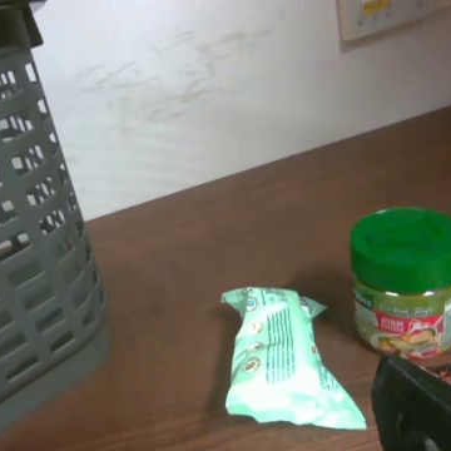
> On which side of the gripper's jaws does the green-lidded jar appear in the photo, left or right?
right
> In a straight line, is the teal-white packet within 9 cm of where the gripper's fingertips are?
no
> The teal-white packet stays where it is. Does the green-lidded jar need to move up or down in the image to get there?
down
